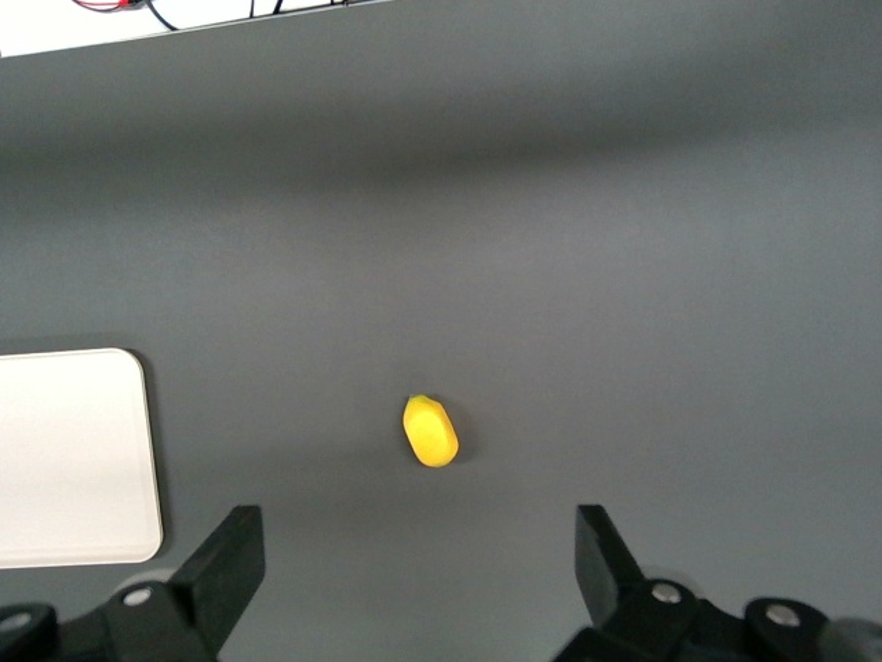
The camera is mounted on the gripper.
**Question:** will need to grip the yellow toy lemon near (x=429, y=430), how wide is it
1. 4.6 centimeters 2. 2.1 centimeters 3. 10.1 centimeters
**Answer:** 1

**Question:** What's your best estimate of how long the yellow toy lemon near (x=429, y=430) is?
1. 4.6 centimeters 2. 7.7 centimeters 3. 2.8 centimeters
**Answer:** 2

